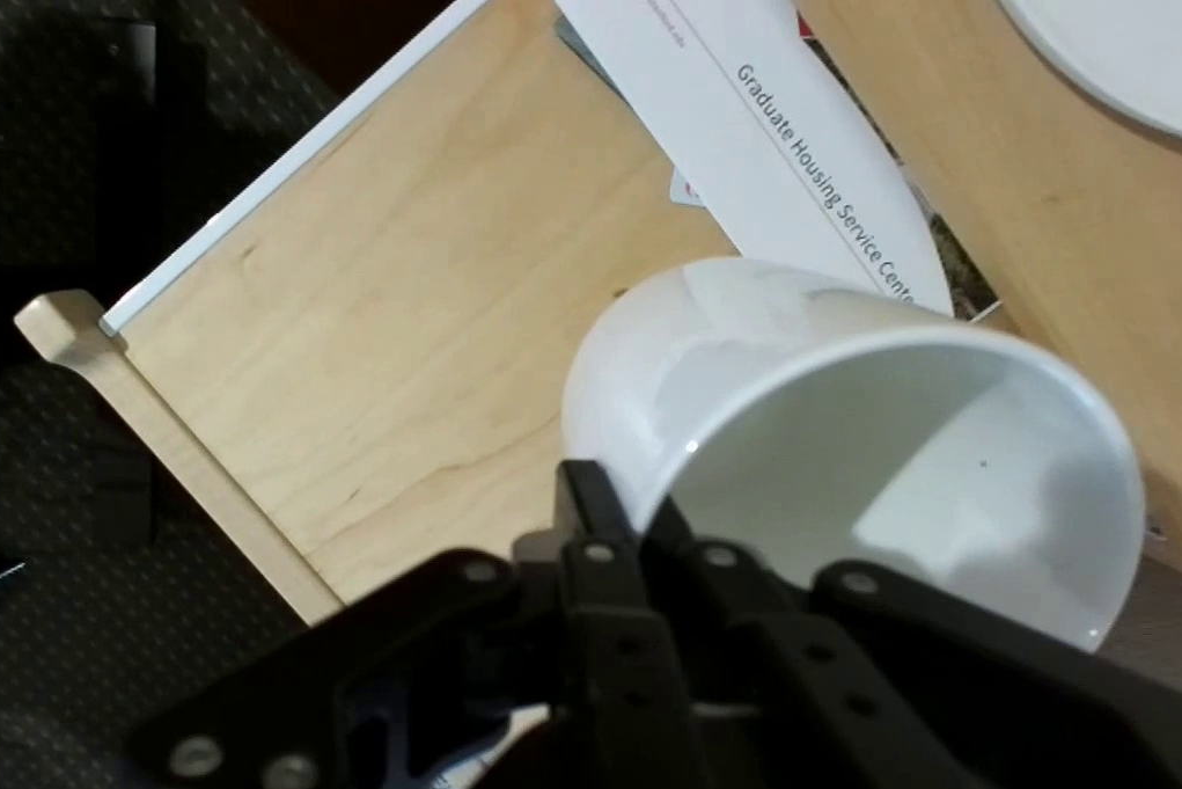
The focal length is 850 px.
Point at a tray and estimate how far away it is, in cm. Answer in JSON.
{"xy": [374, 348], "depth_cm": 36.5}
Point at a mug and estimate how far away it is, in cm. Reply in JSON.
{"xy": [895, 465], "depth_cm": 19.9}
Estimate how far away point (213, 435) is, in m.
0.376
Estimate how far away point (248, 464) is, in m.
0.378
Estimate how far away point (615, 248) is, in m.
0.351
